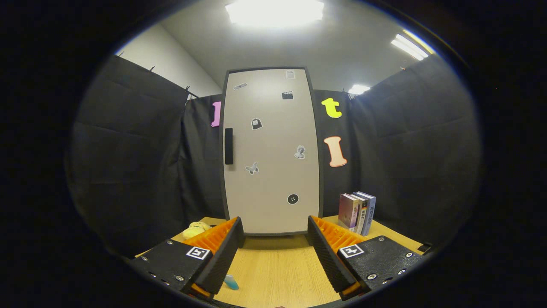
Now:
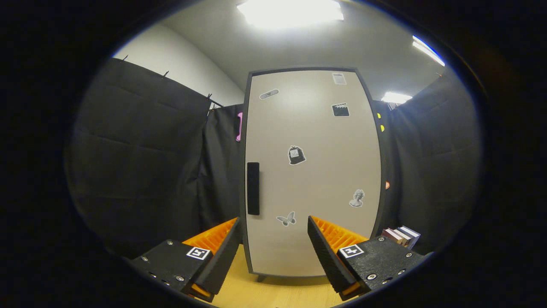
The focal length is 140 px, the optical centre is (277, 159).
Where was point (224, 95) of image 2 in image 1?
[199, 87]
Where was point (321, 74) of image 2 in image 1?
[277, 72]
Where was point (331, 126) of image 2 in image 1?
[280, 106]
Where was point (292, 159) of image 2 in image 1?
[254, 126]
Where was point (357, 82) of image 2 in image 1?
[303, 76]
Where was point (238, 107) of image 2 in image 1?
[213, 97]
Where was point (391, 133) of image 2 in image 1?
[348, 118]
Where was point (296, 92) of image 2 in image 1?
[259, 85]
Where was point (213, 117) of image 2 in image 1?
[190, 107]
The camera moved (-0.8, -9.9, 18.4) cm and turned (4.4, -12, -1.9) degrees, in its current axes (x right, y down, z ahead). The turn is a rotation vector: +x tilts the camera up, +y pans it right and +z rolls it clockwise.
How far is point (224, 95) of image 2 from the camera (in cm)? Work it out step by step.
In image 1: (199, 87)
Lens distortion: too large to triangulate
Estimated depth ≈ 189.4 cm
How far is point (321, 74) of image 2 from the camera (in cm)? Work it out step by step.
In image 1: (277, 72)
Lens distortion: too large to triangulate
Estimated depth ≈ 33.0 cm
